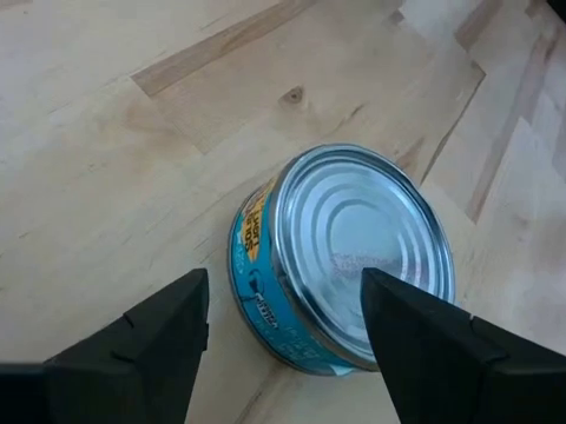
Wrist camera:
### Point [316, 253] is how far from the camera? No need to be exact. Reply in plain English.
It's about 12 centimetres away.

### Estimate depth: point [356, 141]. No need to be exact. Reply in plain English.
Approximately 21 centimetres.

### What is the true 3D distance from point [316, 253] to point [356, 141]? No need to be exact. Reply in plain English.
Around 10 centimetres.

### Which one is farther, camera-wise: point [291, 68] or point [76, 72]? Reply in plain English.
Point [291, 68], by depth.

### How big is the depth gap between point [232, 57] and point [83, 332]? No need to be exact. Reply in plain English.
Just about 7 centimetres.

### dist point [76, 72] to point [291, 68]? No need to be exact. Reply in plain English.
Estimated: 11 centimetres.

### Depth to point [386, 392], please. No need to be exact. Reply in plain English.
16 centimetres from the camera.

